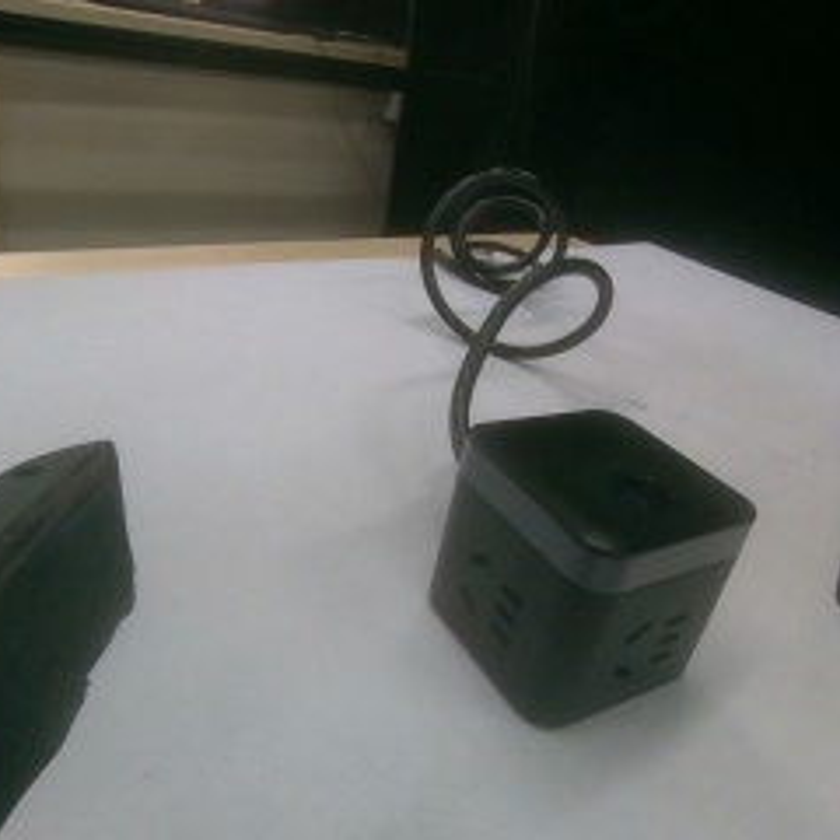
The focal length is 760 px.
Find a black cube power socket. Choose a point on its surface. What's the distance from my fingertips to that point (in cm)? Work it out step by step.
Where the fingertips would meet: at (474, 470), depth: about 11.4 cm
Black cube power socket: at (596, 533), depth: about 16.8 cm
Forward = object depth - fingertip depth = 16.8 - 11.4 = 5.4 cm
Right of the fingertips: about 3.2 cm
Down from the fingertips: about 1.8 cm
Total distance = sqrt(forward^2 + right^2 + down^2) = sqrt(5.4^2 + 3.2^2 + 1.8^2) = 6.5 cm
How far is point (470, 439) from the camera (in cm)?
20.1
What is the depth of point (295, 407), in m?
0.317
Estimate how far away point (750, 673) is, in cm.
22.4
